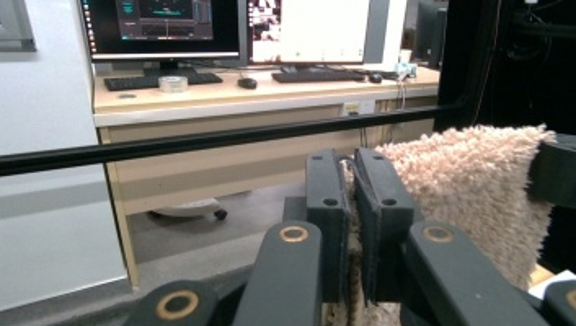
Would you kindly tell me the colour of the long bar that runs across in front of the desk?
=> The long bar is black.
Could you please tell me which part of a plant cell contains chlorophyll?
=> Chlorophyll is found in the chloroplasts.
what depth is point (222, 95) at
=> 1.32m
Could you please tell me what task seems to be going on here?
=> Handling a fluffy cloth.
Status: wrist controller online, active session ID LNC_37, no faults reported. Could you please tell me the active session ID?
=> The active session ID is LNC_37.
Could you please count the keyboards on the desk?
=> There are two keyboards on the desk.
